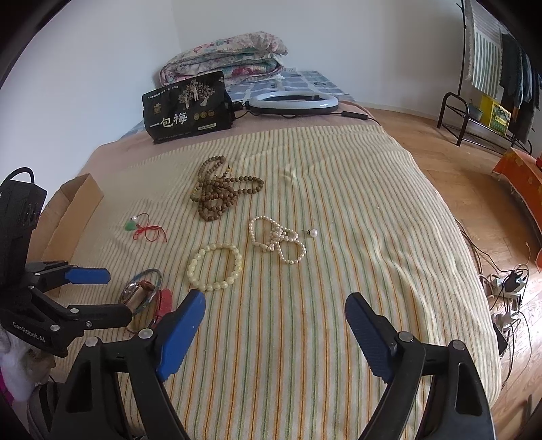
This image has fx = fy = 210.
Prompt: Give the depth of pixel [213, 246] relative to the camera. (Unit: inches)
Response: 9.0 in

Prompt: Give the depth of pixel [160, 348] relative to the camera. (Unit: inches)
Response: 2.5 in

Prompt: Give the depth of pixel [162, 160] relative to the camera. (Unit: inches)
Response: 15.1 in

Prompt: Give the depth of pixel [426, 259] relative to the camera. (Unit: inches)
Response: 7.4 in

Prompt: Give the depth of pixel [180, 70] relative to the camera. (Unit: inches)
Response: 32.9 in

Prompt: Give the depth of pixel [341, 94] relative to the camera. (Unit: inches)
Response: 25.7 in

